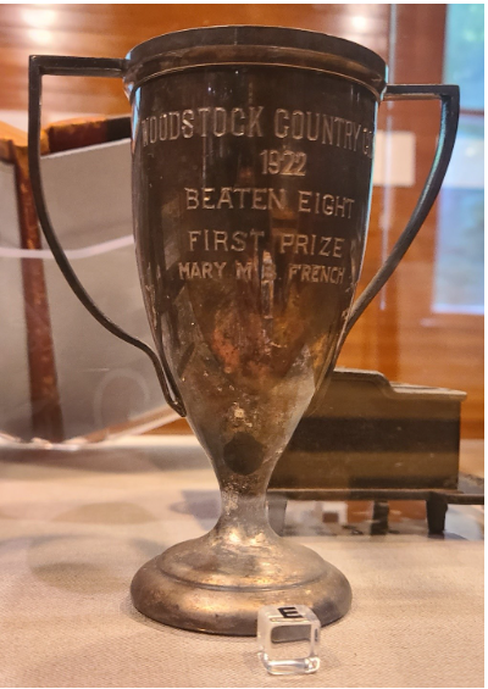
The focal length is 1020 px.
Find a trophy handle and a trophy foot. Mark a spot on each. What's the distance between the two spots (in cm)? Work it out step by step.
Trophy handle: at (40, 206), depth ~ 31.0 cm
Trophy foot: at (236, 583), depth ~ 29.2 cm
Offset across the image ~ 12.5 cm
Depth offset = 31.0 - 29.2 = 1.8 cm
Total distance = sqrt(offset across the image**2 + depth offset**2) = sqrt(12.5**2 + 1.8**2) = 12.6 cm
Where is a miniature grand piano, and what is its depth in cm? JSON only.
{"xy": [376, 449], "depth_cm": 39.5}
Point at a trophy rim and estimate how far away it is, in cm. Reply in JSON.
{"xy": [260, 54], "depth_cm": 27.9}
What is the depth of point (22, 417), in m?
0.51
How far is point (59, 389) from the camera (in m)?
0.51
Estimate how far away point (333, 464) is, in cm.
39.3
